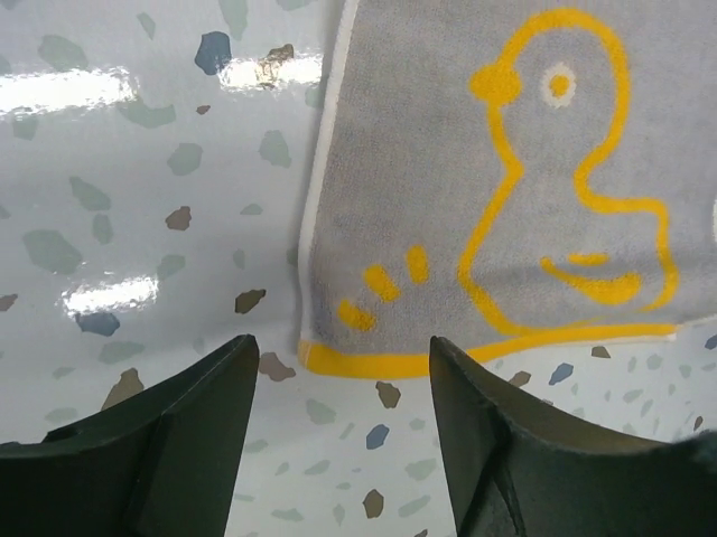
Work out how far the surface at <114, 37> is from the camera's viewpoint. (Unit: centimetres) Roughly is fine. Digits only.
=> 15
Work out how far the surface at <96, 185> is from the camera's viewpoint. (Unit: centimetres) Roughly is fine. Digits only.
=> 16
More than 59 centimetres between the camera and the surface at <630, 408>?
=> no
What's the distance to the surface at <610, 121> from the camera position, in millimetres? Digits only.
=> 220
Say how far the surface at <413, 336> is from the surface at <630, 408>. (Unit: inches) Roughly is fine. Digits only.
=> 8
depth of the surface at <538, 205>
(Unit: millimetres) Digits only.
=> 220
